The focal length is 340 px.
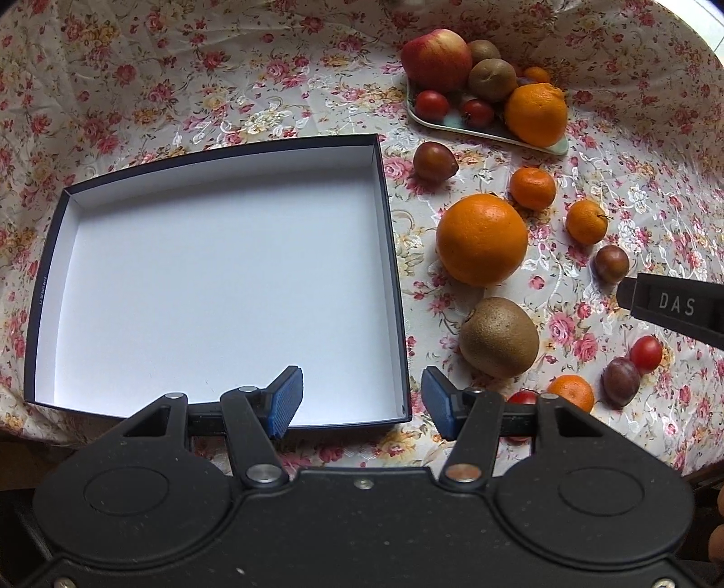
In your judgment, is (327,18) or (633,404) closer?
(633,404)

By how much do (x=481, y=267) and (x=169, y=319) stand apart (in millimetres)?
233

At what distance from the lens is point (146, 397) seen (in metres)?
0.212

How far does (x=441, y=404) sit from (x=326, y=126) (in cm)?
28.4

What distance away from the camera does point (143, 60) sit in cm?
24.6

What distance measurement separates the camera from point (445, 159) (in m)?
0.256

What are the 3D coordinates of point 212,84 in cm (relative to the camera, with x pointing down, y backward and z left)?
(-24.2, -30.3, 17.5)

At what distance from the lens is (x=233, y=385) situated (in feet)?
0.721

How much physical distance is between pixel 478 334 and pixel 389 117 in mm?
233

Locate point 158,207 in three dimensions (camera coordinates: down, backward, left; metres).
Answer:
(-0.080, -0.260, 0.189)

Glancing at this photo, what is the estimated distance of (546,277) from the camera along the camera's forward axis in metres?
0.255

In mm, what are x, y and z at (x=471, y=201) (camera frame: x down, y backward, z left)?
(-63, -213, -71)

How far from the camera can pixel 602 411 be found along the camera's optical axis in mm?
215

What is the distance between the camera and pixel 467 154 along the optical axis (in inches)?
11.50

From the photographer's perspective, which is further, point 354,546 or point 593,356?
point 593,356

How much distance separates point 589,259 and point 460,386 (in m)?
0.175

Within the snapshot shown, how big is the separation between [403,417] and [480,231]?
0.124 metres

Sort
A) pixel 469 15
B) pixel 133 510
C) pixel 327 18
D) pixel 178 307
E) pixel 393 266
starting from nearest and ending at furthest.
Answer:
pixel 133 510 → pixel 393 266 → pixel 178 307 → pixel 469 15 → pixel 327 18

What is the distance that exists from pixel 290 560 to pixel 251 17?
44.2 centimetres

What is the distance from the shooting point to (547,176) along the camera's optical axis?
0.250 m

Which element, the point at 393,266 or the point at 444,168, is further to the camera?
the point at 444,168

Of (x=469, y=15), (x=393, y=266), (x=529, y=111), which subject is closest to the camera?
(x=393, y=266)

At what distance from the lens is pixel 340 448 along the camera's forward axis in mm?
204
